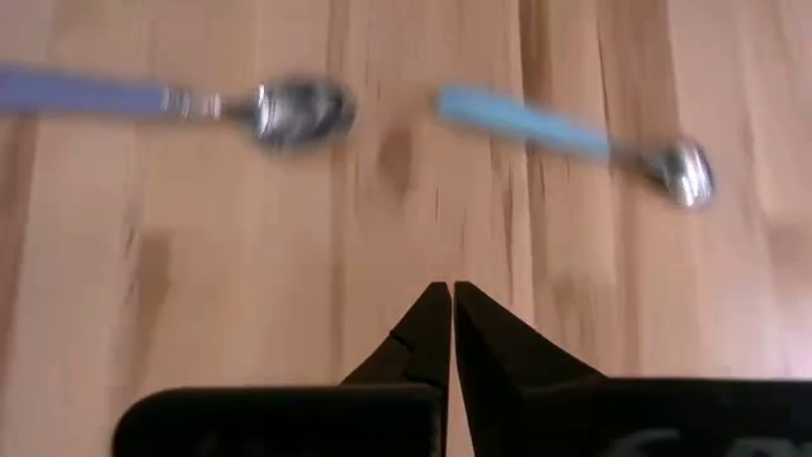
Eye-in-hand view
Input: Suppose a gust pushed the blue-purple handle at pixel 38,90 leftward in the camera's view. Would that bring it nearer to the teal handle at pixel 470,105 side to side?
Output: no
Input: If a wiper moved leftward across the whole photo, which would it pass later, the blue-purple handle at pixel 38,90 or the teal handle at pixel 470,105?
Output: the blue-purple handle
